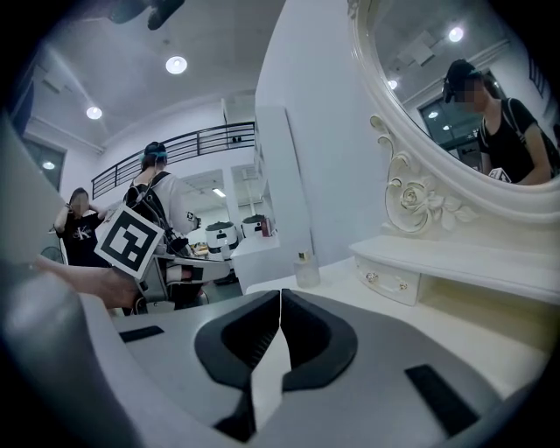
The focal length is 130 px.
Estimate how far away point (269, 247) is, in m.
0.979
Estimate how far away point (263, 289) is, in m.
0.374
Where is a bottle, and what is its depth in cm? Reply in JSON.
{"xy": [306, 268], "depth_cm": 33.1}
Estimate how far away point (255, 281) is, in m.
0.909
